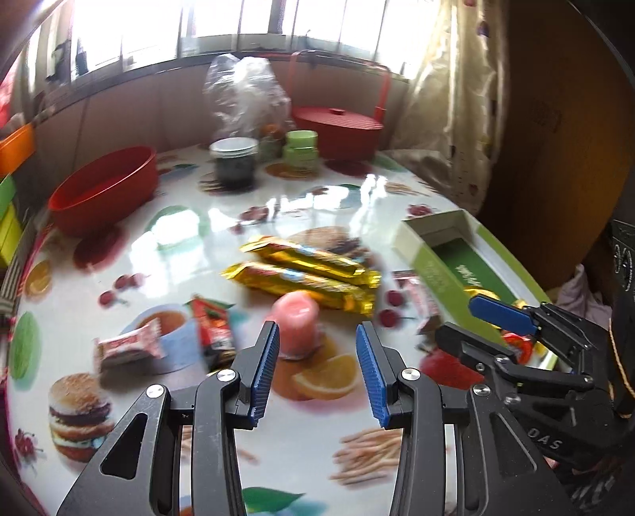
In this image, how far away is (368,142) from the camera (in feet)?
1.50

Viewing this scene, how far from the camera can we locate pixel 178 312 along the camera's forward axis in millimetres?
191

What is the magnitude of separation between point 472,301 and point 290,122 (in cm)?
43.5

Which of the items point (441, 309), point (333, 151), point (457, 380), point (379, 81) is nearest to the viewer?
point (457, 380)

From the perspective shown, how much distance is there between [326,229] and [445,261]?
15.7 centimetres

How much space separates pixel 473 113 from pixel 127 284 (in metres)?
0.91

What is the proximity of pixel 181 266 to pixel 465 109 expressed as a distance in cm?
83.2

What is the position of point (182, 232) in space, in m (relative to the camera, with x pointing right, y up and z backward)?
(-0.159, 0.041, -0.260)

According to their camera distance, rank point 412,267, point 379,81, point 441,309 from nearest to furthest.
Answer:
1. point 441,309
2. point 412,267
3. point 379,81

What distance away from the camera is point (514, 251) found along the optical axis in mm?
777

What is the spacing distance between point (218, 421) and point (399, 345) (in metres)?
0.18

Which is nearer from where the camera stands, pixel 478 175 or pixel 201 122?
pixel 201 122

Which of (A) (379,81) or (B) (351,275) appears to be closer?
(B) (351,275)

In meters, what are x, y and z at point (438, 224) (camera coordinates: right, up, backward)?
(0.173, 0.060, -0.310)

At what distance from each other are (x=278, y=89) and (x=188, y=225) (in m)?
0.32

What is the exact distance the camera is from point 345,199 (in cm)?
34.9

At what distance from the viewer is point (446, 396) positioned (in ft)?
0.22

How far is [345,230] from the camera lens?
298 millimetres

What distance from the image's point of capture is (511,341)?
6.63 inches

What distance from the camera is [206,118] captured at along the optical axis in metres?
0.45

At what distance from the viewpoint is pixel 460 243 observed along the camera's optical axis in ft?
1.02

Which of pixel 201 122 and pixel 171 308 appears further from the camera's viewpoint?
pixel 201 122

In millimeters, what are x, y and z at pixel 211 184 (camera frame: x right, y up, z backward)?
(-163, 128, -342)
